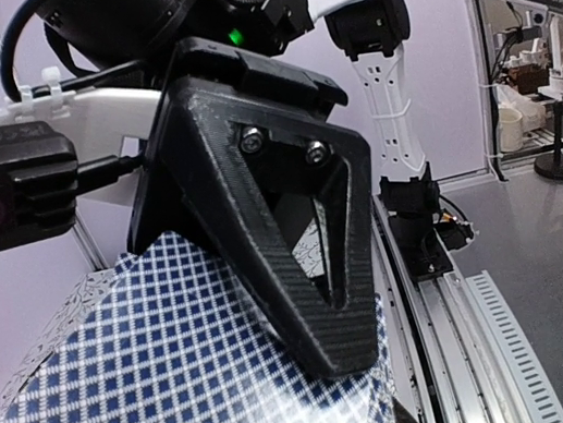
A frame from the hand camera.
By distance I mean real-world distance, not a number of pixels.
Q1. How far is pixel x=156, y=83 from pixel x=474, y=160? Roughly is fine.
A1. 0.77 m

Q2. Please tell me the depth of pixel x=156, y=83 as seen from the camera. Roughly is fine.
A2. 0.17 m

Q3. In this picture, how far from the camera is pixel x=121, y=250? Roughly is fine.
A3. 0.92 m

Q4. From where the camera is, is pixel x=474, y=160 the more distant one compared to pixel x=244, y=106? (yes/no)
A4. yes

Q5. Say the depth of pixel x=204, y=32. Roughly is fine.
A5. 0.18 m

Q6. What is the distance between pixel x=464, y=34 and pixel x=262, y=209, measured point to point? Roughly is fine.
A6. 0.76 m

Q7. How much further from the camera does pixel x=464, y=34 appear to be than pixel x=262, y=209? Roughly is fine.
A7. 0.55 m

